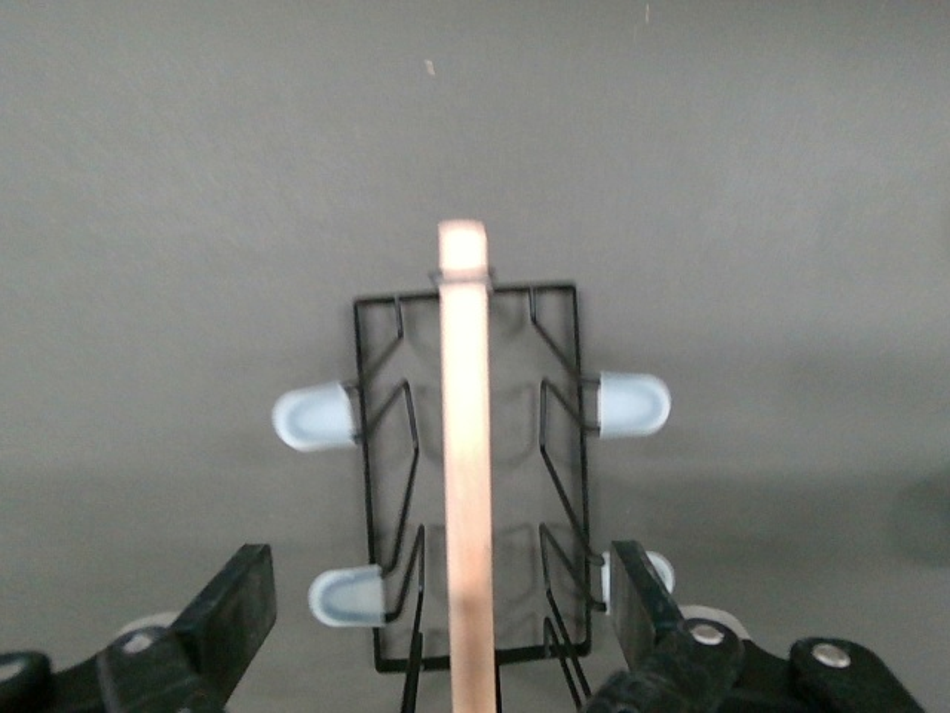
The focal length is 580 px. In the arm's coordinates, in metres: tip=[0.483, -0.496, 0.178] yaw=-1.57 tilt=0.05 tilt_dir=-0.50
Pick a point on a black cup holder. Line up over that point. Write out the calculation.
Black cup holder: at (581, 446)
Where the gripper would land: (444, 567)
Error right in the picture: about 0.076 m
Error up in the picture: about 0.003 m
Picture right, in the arm's axes = (cos(yaw), sin(yaw)) = (cos(-1.57), sin(-1.57)) = (0.001, -1.000)
Picture up, in the arm's axes = (-sin(yaw), cos(yaw)) = (1.000, 0.001)
Move = error right * picture right + error up * picture up = 0.076 * (0.001, -1.000) + 0.003 * (1.000, 0.001) = (0.003, -0.076) m
Target = tip + move = (0.483, -0.496) + (0.003, -0.076) = (0.486, -0.572) m
Length of the move = sqrt(0.003^2 + (-0.076)^2) = 0.076 m
Lined up before moving (within 0.02 m)? 0.076 >= 0.02, so no
